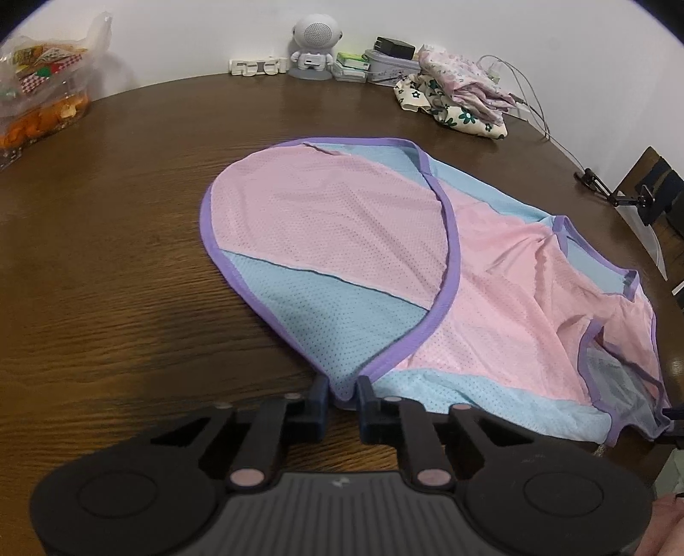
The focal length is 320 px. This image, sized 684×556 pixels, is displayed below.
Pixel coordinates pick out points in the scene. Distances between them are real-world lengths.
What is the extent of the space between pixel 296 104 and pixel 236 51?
0.236 meters

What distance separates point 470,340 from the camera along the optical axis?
8.03 inches

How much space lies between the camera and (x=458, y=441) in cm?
8.0

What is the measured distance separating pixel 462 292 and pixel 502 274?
4.8 centimetres

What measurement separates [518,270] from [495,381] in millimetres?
117

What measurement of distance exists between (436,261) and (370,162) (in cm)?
13.6

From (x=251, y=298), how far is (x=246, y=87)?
41.8 cm

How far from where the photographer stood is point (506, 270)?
246mm

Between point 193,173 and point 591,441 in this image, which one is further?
point 193,173

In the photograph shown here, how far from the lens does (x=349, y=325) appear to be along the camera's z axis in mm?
194

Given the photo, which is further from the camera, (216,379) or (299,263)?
(299,263)

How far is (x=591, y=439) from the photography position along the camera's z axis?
0.169 metres

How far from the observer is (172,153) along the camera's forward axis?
274mm

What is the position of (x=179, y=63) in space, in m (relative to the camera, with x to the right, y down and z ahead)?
(-0.305, -0.461, 0.401)

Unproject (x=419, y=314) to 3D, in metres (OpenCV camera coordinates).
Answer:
(0.052, 0.003, 0.210)

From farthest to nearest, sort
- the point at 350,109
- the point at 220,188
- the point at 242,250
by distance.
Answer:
the point at 350,109 → the point at 220,188 → the point at 242,250

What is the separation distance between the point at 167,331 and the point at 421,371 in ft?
0.515

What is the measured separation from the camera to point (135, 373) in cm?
15.6

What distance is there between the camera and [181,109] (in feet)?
1.110

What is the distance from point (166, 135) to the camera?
29.5 cm

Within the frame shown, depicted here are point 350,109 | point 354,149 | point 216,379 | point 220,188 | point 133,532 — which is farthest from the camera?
point 350,109

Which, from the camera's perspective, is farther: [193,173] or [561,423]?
[193,173]

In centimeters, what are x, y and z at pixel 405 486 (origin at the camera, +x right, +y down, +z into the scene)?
(1.3, 3.5, 5.5)
